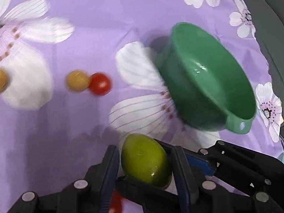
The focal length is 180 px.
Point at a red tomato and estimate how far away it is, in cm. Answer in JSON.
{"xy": [100, 84], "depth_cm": 20.3}
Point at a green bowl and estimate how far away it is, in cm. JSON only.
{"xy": [208, 78], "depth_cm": 37.8}
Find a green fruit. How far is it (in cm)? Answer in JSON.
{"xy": [145, 163], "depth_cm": 10.9}
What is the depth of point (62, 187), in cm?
14.2
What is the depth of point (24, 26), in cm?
16.3
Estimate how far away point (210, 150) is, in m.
0.14
